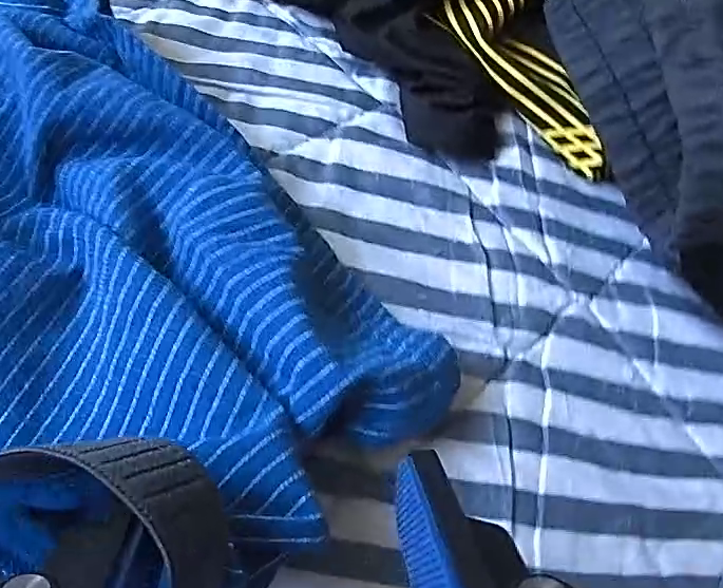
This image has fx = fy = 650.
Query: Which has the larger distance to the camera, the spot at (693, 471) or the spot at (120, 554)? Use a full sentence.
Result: Between the spot at (693, 471) and the spot at (120, 554), the one lying at greater depth is the spot at (693, 471).
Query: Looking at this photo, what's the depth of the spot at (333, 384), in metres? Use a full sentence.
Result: The distance between the lens and the spot at (333, 384) is 0.148 metres.
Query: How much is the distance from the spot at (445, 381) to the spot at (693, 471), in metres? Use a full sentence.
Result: Going straight from the spot at (445, 381) to the spot at (693, 471) covers 0.098 metres.
